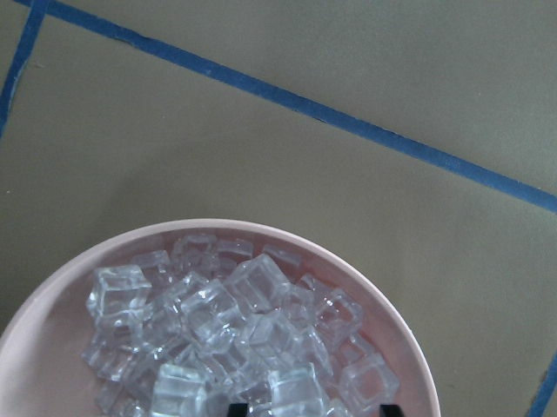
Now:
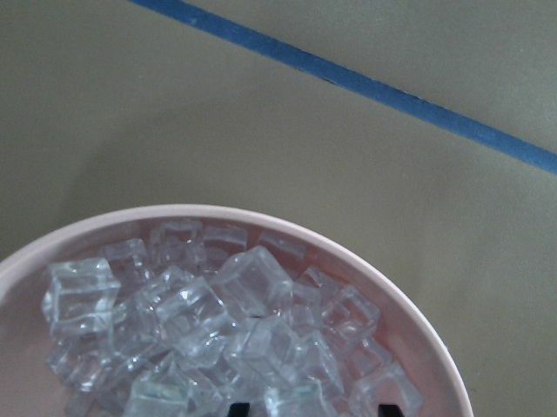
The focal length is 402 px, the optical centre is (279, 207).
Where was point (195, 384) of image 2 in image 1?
[210, 371]
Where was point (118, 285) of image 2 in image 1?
[149, 285]
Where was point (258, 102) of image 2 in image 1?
[262, 138]
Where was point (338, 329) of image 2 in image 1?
[329, 325]
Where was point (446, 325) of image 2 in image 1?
[425, 327]
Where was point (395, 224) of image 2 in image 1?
[378, 239]
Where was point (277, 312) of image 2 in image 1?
[278, 309]
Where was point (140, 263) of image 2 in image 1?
[164, 271]
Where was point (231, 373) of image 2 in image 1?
[241, 360]
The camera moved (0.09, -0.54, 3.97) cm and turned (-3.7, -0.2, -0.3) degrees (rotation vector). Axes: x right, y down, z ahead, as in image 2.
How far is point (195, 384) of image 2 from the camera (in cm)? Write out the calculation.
In image 1: (210, 371)
Lens distortion: small
Without the rotation = (210, 371) rotated by (3.7, 0.2, 0.3) degrees = (212, 341)
Shift in y = 341 − 384 = -43 px
Pixels from centre = 341 − 207 = 134 px
Depth = (focal length × move down − pixels from centre × move ahead) ÷ shift = (402 × (-0.54) − 134 × 3.97) ÷ (-43) = (-217.08 − 531.98) ÷ (-43) = -749.06 ÷ (-43) = 17.4 cm
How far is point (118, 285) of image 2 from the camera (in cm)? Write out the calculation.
In image 1: (149, 285)
Lens distortion: small
Without the rotation = (149, 285) rotated by (3.7, 0.2, 0.3) degrees = (152, 258)
Shift in x = 152 − 118 = 34 px
Pixels from centre = 152 − 279 = -127 px
Depth = (focal length × move right − pixels from centre × move ahead) ÷ shift = (402 × 0.09 − (-127) × 3.97) ÷ 34 = (36.18 − (-504.19)) ÷ 34 = 540.37 ÷ 34 = 15.9 cm
